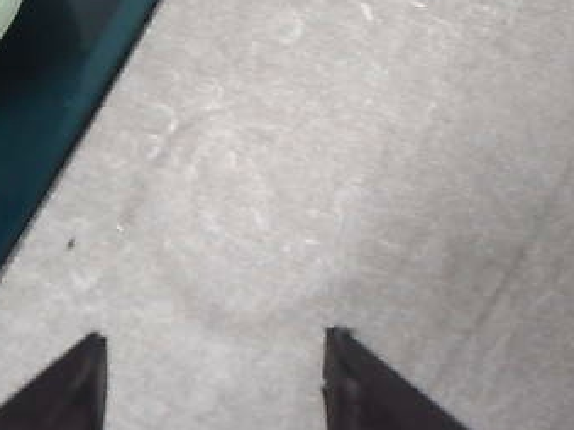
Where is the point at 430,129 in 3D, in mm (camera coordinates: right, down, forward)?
(53, -32, 289)

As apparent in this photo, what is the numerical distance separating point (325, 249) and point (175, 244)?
0.173 feet

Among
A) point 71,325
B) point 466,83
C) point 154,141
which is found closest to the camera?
point 71,325

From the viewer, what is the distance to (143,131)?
0.906 feet

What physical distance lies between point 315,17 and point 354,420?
8.62 inches

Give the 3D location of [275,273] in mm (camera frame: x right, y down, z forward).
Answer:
(-4, 20, 267)

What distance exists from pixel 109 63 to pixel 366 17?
0.334 feet

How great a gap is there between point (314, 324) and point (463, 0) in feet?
0.47

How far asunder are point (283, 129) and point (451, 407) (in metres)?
0.11

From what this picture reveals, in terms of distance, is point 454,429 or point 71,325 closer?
point 454,429

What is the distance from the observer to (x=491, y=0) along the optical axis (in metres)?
0.31

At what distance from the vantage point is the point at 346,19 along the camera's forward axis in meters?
0.30

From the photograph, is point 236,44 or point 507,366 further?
point 236,44

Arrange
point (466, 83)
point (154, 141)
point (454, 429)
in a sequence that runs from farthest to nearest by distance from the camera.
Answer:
point (466, 83)
point (154, 141)
point (454, 429)

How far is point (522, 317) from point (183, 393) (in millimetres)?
117

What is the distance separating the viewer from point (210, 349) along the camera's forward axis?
0.844 ft

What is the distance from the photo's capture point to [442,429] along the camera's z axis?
95mm

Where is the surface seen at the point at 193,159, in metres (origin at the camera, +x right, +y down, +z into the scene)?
(-0.034, -0.020, 0.275)

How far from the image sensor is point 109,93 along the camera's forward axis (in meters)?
0.28

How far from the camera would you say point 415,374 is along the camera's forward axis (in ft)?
0.86

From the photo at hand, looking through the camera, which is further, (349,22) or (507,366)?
(349,22)

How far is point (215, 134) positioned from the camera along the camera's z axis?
27.9 cm

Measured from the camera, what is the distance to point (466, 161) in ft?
0.94
